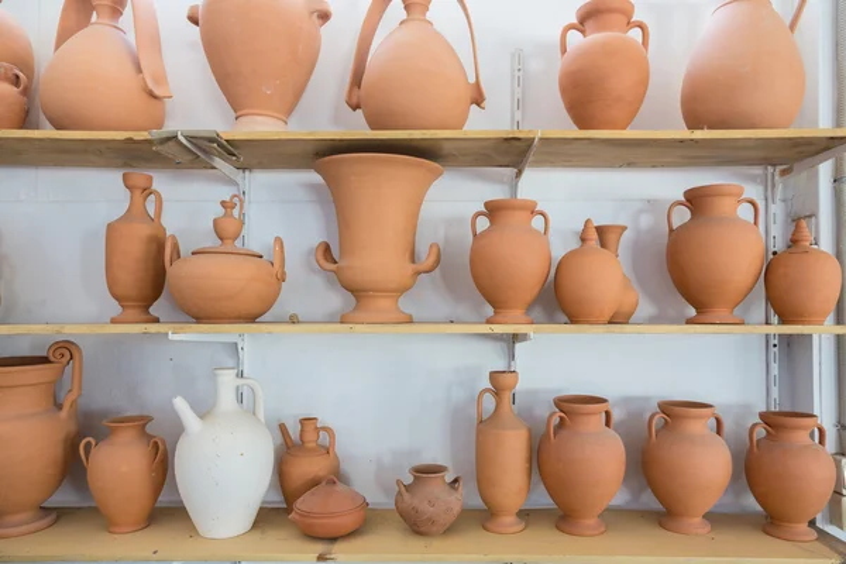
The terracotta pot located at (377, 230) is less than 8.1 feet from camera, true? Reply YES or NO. YES
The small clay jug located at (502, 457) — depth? 4.7 feet
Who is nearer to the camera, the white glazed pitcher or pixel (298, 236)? The white glazed pitcher
